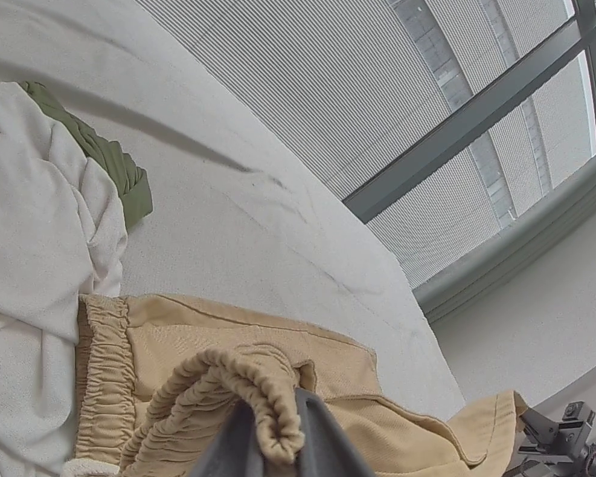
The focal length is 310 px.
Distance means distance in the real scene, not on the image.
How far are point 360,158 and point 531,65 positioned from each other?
0.95 meters

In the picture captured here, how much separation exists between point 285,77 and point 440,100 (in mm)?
711

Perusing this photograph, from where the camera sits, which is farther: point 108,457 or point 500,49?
point 500,49

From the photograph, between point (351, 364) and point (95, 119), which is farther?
point (351, 364)

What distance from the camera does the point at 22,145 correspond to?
15.1 cm

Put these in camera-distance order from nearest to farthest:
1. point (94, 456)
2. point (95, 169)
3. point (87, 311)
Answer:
point (94, 456) → point (87, 311) → point (95, 169)

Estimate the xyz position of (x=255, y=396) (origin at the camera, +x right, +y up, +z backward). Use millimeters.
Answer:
(-9, -36, -67)

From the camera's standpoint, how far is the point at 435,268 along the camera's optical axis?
1.77m

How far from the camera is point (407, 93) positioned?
1.22m

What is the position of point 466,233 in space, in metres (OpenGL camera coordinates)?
(0.958, 0.024, -1.672)

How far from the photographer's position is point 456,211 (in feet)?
5.13

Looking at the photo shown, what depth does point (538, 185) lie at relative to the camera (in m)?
1.57

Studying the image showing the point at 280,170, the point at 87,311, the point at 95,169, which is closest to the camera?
the point at 87,311

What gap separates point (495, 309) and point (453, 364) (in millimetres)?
434

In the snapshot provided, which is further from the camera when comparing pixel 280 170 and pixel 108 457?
pixel 280 170

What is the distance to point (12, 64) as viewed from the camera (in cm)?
20.8

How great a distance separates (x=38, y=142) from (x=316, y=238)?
22.17 inches

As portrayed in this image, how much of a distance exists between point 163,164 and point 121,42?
327 millimetres

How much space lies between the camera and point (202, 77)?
2.481 feet

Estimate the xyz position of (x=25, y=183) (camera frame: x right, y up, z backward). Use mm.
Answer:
(-156, 31, -139)

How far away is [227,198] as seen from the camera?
17.71 inches

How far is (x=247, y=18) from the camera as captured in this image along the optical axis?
91.7 centimetres

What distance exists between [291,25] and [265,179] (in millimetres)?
711
